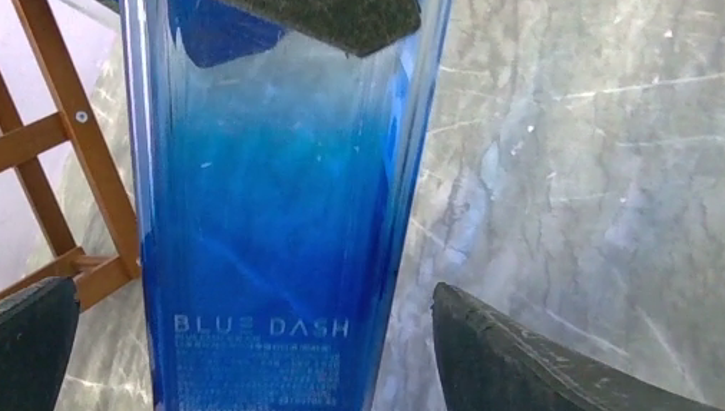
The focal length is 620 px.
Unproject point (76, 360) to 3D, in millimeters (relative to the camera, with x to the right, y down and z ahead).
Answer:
(-223, 121, 454)

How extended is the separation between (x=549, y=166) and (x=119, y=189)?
0.280 meters

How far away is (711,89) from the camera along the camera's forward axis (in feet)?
0.728

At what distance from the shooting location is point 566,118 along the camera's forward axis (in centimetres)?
25.3

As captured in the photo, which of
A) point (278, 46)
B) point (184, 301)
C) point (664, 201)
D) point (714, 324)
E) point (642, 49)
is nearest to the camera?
point (278, 46)

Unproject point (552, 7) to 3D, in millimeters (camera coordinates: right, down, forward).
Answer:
(79, -84, 278)

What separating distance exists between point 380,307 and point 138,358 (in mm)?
300

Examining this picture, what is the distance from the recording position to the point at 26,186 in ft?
1.528

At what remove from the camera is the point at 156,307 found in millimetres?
142

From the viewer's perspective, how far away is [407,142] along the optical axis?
0.133 meters

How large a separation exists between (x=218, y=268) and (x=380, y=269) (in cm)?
3.7

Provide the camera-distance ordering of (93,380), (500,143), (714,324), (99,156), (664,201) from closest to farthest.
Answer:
(714,324) < (664,201) < (500,143) < (99,156) < (93,380)

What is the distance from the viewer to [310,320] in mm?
148

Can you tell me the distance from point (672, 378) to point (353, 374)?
10.3 centimetres

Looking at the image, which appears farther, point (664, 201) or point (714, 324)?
point (664, 201)

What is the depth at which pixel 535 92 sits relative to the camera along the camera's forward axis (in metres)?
0.267

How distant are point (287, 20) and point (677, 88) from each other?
17.7 cm

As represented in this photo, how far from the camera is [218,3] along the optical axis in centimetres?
11.3

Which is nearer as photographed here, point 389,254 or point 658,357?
point 389,254

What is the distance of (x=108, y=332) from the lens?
436 millimetres

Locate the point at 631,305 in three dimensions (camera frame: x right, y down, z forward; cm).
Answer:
(8.6, 3.3, 21.3)

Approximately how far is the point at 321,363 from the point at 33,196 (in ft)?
1.340

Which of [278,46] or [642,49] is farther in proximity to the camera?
[642,49]
